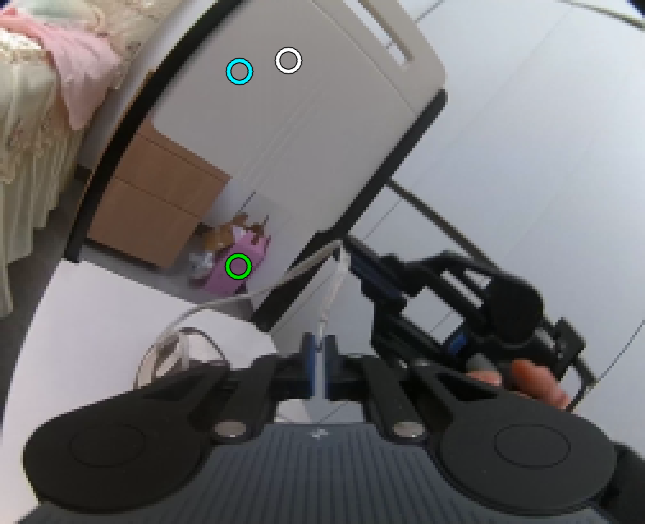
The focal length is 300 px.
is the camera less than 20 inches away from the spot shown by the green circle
no

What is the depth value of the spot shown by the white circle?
~11.2 inches

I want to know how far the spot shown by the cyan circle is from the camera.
~10.6 inches

